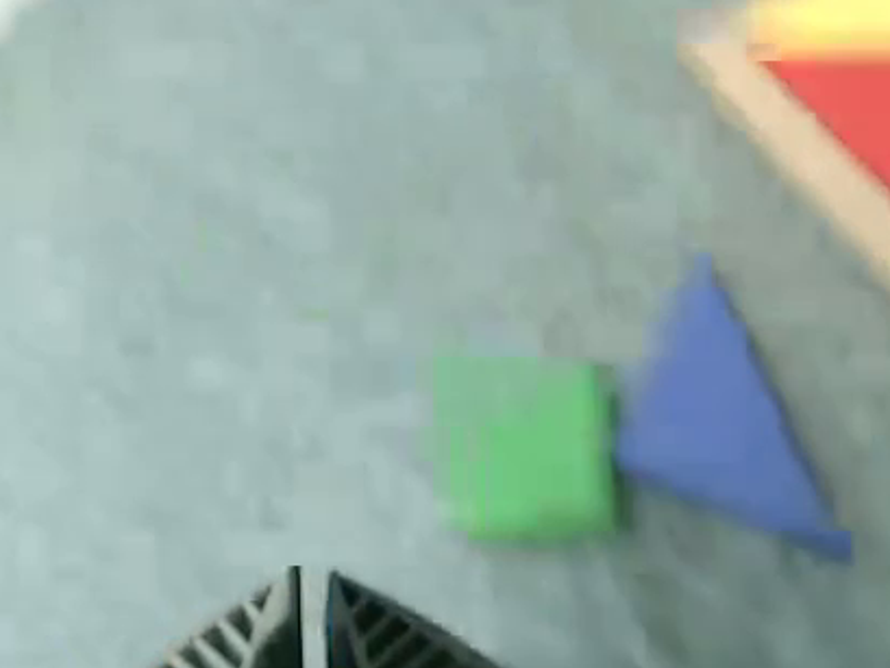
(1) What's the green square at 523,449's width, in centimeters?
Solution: Just about 3.7 cm.
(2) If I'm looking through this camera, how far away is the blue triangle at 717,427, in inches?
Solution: Approximately 7.7 in.
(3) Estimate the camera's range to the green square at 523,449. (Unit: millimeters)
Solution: Approximately 210 mm.
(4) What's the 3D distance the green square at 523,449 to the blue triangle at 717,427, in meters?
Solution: Just about 0.039 m.
